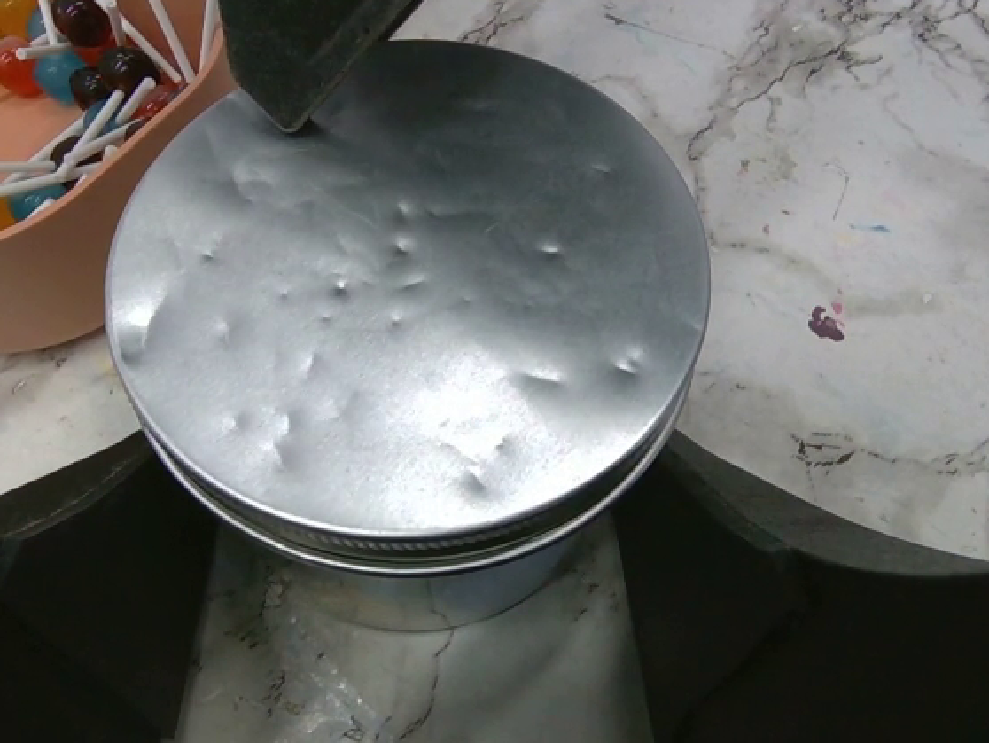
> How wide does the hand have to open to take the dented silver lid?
7.8 centimeters
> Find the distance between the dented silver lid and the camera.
9.2 centimeters
